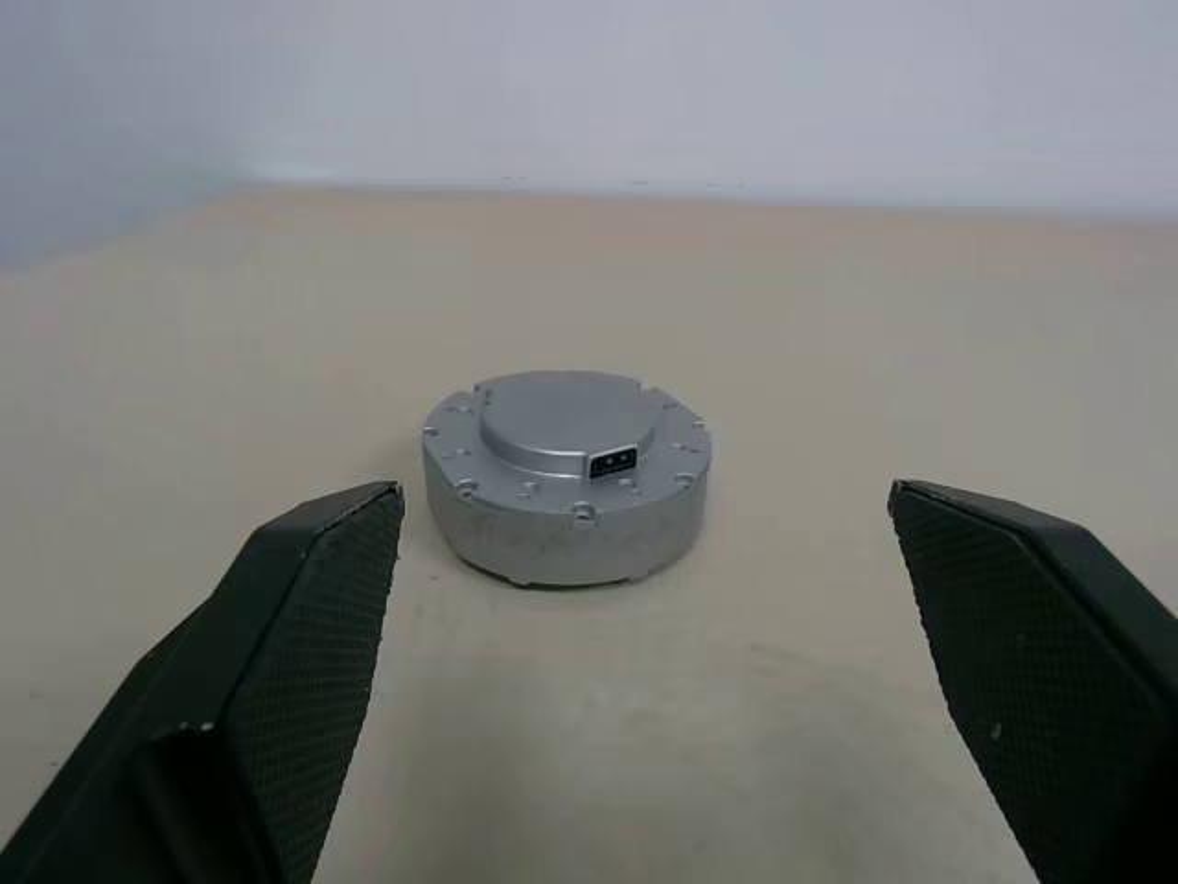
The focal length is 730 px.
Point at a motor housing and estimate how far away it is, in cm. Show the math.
Position in the image: (567, 476)
Edges: (426, 478), (707, 478)
Apparent size = 707 − 426 = 281 px
Actual size ≈ 8.4 cm
Depth = focal length × actual size ÷ apparent size = 730 × 8.4 ÷ 281 = 21.8 cm
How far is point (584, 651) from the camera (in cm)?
19.4
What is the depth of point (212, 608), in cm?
6.5
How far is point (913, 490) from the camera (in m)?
0.097
